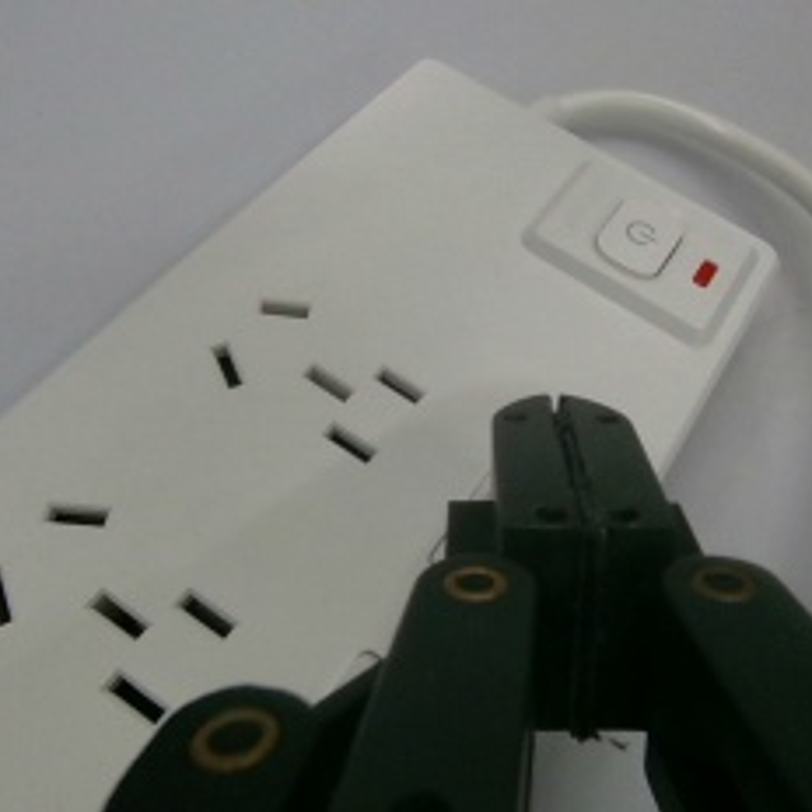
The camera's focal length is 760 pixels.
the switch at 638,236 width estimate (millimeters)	12
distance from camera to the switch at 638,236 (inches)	5
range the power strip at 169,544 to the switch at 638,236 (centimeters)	9
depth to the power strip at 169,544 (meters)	0.10
